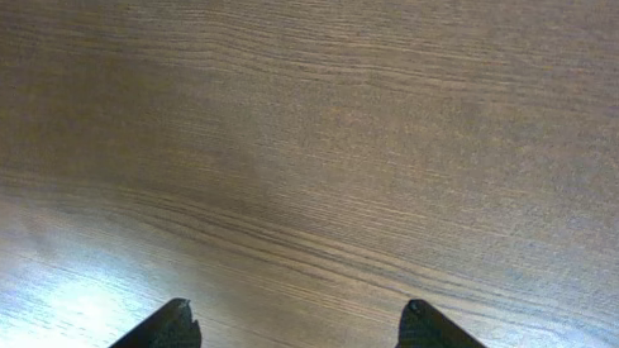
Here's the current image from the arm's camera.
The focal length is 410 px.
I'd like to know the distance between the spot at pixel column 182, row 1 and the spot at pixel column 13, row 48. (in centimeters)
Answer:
21.7 centimeters
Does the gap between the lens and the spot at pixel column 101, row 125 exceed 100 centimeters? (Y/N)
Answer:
N
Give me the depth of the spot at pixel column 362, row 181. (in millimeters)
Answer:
353 millimeters
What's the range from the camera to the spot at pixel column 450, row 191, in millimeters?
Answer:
335 millimeters
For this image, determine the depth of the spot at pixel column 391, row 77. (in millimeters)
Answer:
346 millimeters
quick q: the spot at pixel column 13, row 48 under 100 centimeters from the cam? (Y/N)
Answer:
Y
